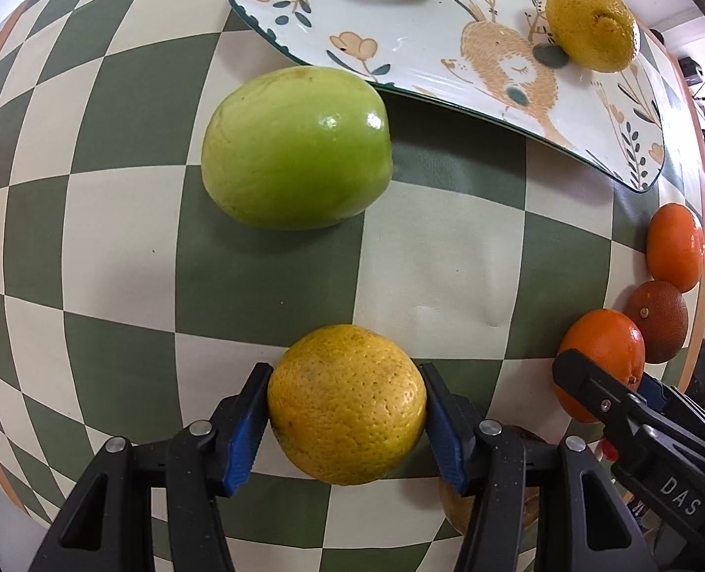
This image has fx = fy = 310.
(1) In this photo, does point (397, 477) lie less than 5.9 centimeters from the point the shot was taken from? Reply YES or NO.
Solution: NO
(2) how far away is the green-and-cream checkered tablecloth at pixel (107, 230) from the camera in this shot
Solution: around 11 centimeters
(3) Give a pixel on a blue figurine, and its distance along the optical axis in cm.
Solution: not in view
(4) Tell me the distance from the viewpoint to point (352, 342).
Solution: around 10 centimeters
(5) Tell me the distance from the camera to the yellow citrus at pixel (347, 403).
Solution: around 9 centimeters
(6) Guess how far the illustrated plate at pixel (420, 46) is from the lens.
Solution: around 10 centimeters
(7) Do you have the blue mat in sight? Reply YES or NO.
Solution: NO
